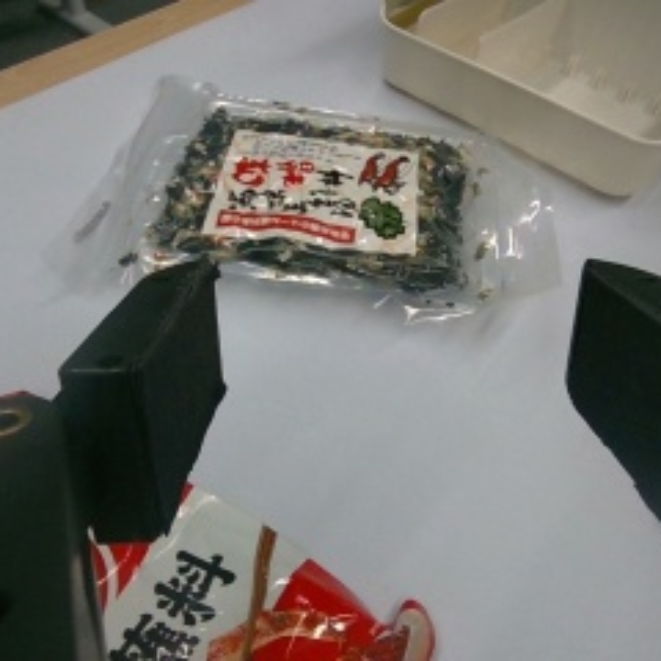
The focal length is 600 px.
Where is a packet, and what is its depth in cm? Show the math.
Pixel: (326, 199)
Edge pixels: (106, 176), (536, 225)
Size in pixels = sqrt((536 - 106)^2 + (225 - 176)^2) = 433 px
Physical size ≈ 26.3 cm
Depth = focal length * physical size / size in pixels = 600 * 26.3 / 433 = 36.4 cm
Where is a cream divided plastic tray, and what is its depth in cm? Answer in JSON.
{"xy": [588, 78], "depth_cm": 47.9}
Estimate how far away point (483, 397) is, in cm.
29.9
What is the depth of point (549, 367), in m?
0.314
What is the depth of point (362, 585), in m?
0.239
